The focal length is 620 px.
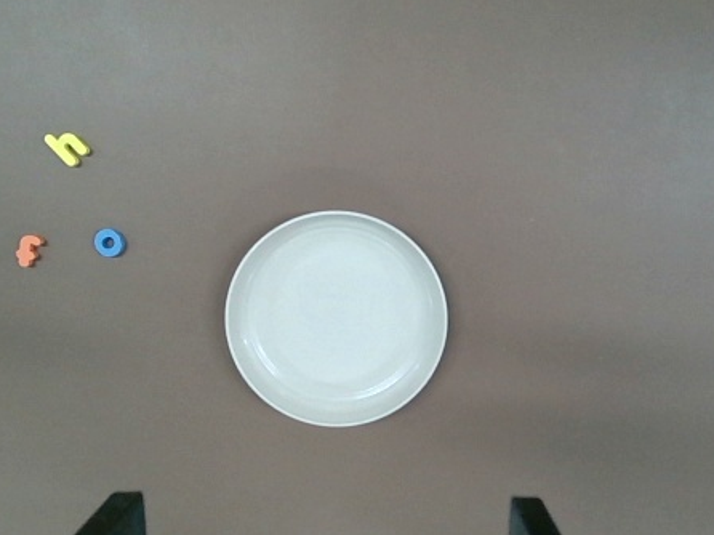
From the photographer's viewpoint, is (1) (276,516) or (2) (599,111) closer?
(2) (599,111)

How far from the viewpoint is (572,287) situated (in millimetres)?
566

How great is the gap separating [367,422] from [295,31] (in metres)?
0.354

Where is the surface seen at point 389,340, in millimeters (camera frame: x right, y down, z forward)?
(31, 68, 572)

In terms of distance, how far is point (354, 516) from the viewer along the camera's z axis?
0.610m

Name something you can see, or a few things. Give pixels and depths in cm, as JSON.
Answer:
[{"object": "beige plate", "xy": [338, 317], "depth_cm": 57.1}]

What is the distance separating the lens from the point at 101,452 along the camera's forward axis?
60.9 cm

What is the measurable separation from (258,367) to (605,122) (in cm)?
38.3

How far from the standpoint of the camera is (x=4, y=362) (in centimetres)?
59.8

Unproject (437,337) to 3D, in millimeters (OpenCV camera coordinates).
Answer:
(73, 63, 556)

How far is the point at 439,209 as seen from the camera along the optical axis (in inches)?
22.02

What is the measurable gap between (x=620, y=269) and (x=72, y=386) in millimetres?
530

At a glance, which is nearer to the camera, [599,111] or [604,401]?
[599,111]

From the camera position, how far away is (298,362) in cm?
58.0

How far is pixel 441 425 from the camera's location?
59.2 centimetres

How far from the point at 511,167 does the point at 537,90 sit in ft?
0.227

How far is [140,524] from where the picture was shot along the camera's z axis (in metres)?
0.148
